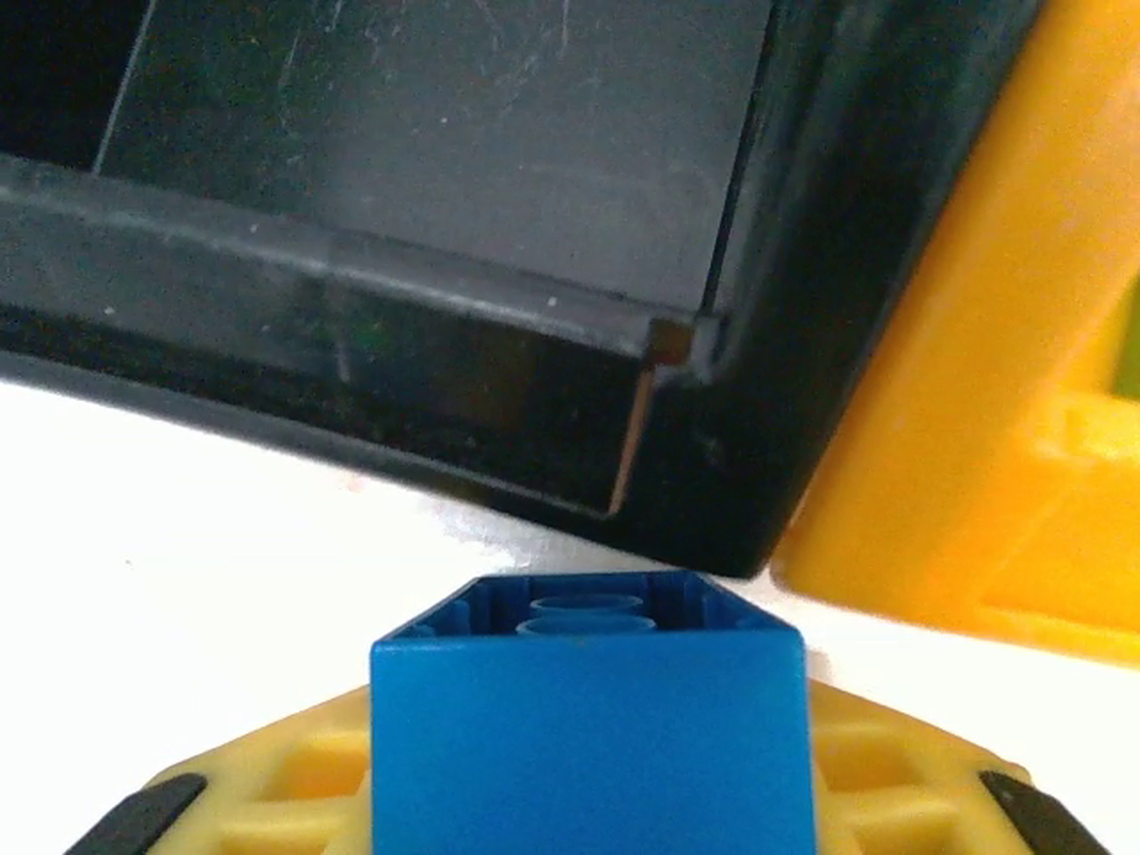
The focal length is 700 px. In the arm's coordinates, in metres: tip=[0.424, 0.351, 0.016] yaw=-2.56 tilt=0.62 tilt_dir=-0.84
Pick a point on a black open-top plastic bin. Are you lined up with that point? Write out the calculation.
Black open-top plastic bin: pixel (447, 339)
Where the gripper would land, going straight down: (575, 699)
Error right in the image ~ -0.007 m
Error up in the image ~ 0.038 m
Image right, in the arm's axes = (cos(yaw), sin(yaw)) = (cos(-2.56), sin(-2.56)) = (-0.836, -0.549)
Image up, in the arm's axes = (-sin(yaw), cos(yaw)) = (0.549, -0.836)
Move = error right * image right + error up * image up = -0.007 * (-0.836, -0.549) + 0.038 * (0.549, -0.836) = (0.027, -0.028) m
Goal = tip + move = (0.424, 0.351) + (0.027, -0.028) = (0.451, 0.323) m
Distance to move = sqrt(0.027**2 + (-0.028)**2) = 0.039 m
Lined up (within 0.02 m)? 0.039 >= 0.02, so no
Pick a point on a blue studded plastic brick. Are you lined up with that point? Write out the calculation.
Blue studded plastic brick: pixel (590, 731)
Where the gripper would land, going straight down: (575, 699)
Error right in the image ~ 0.005 m
Error up in the image ~ 0.008 m (measured in the arm's xy plane; from this camera angle, the point appears below the landing spot)
Image right, in the arm's axes = (cos(yaw), sin(yaw)) = (cos(-2.56), sin(-2.56)) = (-0.836, -0.549)
Image up, in the arm's axes = (-sin(yaw), cos(yaw)) = (0.549, -0.836)
Move = error right * image right + error up * image up = 0.005 * (-0.836, -0.549) + 0.008 * (0.549, -0.836) = (0.000, -0.009) m
Goal = tip + move = (0.424, 0.351) + (0.000, -0.009) = (0.424, 0.342) m
Distance to move = sqrt(0.000**2 + (-0.009)**2) = 0.009 m
Lined up (within 0.02 m)? 0.009 < 0.02, so yes
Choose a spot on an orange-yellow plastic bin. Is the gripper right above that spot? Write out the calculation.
Orange-yellow plastic bin: pixel (944, 447)
Where the gripper would land, going straight down: (575, 699)
Error right in the image ~ 0.031 m
Error up in the image ~ 0.027 m
Image right, in the arm's axes = (cos(yaw), sin(yaw)) = (cos(-2.56), sin(-2.56)) = (-0.836, -0.549)
Image up, in the arm's axes = (-sin(yaw), cos(yaw)) = (0.549, -0.836)
Move = error right * image right + error up * image up = 0.031 * (-0.836, -0.549) + 0.027 * (0.549, -0.836) = (-0.011, -0.040) m
Goal = tip + move = (0.424, 0.351) + (-0.011, -0.040) = (0.413, 0.311) m
Distance to move = sqrt((-0.011)**2 + (-0.040)**2) = 0.041 m
Lined up (within 0.02 m)? 0.041 >= 0.02, so no
